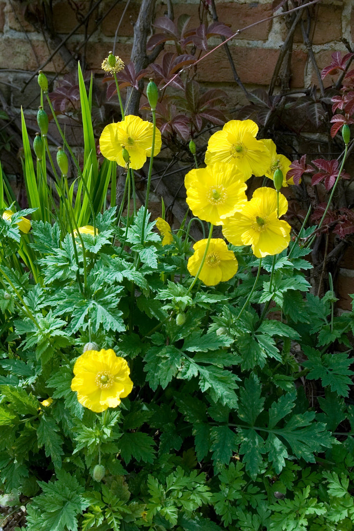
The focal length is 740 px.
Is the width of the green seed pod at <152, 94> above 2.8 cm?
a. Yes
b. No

b

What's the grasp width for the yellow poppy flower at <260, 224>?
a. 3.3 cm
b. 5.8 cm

b

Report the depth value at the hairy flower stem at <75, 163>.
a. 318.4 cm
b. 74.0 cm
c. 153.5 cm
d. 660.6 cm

b

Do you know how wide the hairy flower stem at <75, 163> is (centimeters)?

0.3 cm

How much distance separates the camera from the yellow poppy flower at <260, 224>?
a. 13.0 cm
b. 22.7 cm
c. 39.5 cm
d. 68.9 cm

d

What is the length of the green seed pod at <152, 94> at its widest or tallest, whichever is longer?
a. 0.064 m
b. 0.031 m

b

